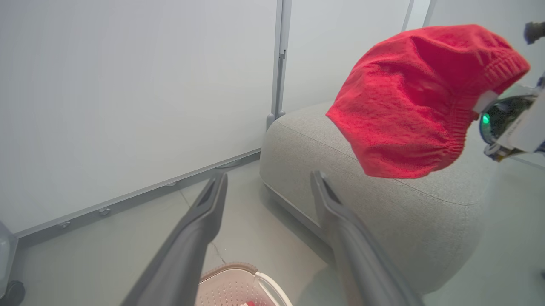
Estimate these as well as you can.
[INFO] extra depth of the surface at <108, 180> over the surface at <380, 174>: 45 cm.
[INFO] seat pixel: <382, 204>
